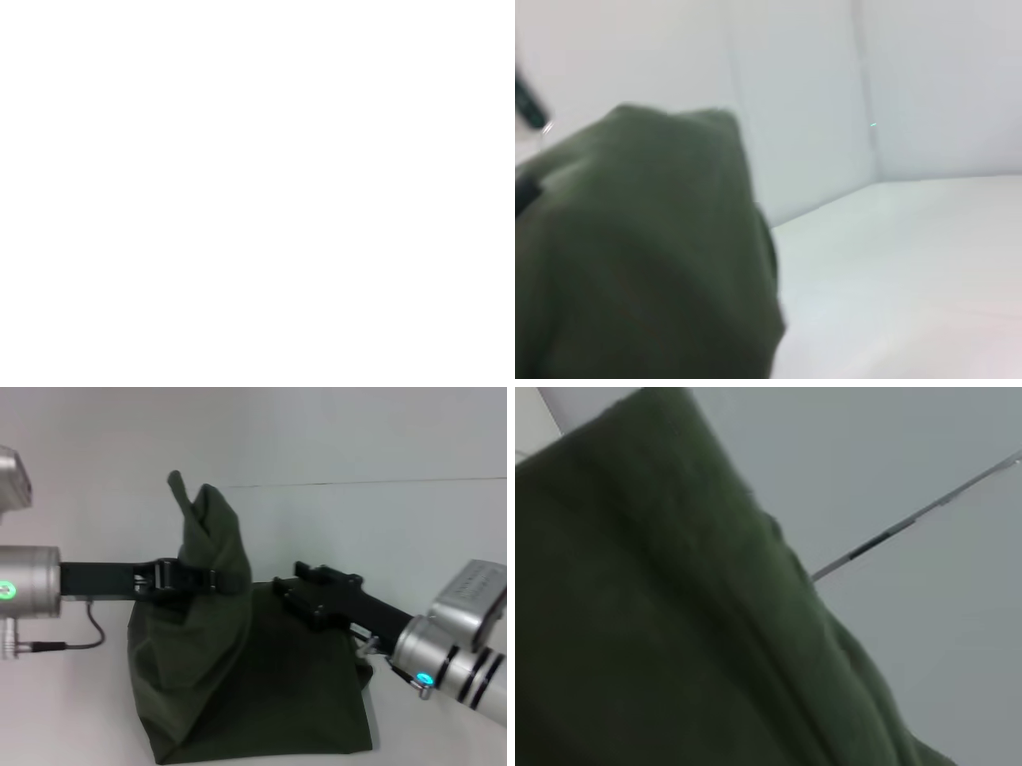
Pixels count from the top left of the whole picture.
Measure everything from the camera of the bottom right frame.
Question: Say the depth of the spot at (x=852, y=503).
Answer: 778 mm.

Question: Say the depth of the spot at (x=830, y=537).
Answer: 782 mm.

Question: Say the depth of the spot at (x=964, y=665).
Answer: 756 mm.

Question: Say the depth of the spot at (x=1009, y=732).
Answer: 749 mm.

Question: Say the depth of the spot at (x=795, y=492).
Answer: 789 mm.

Question: Say the depth of the spot at (x=958, y=401).
Answer: 759 mm.

